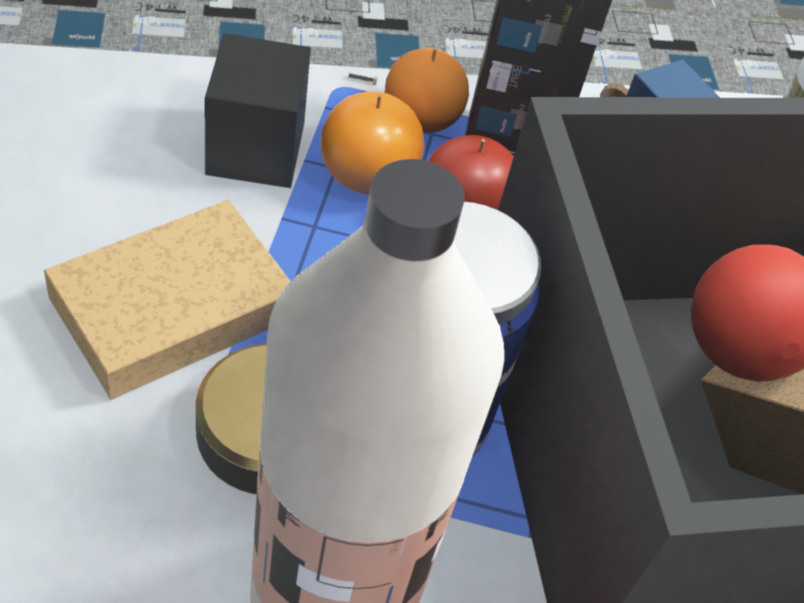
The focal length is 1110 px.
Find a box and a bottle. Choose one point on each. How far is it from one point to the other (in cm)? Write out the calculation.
Box: pixel (255, 110), depth: about 71.7 cm
Bottle: pixel (373, 401), depth: about 37.8 cm
Gap across the image: about 17.8 cm
Depth gap = 71.7 - 37.8 = 33.9 cm
Straight-line distance = sqrt(gap across the image^2 + depth gap^2) = sqrt(17.8^2 + 33.9^2) = 38.3 cm
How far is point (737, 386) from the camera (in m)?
0.622
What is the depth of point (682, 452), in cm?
67.5
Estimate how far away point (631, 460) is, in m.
0.483
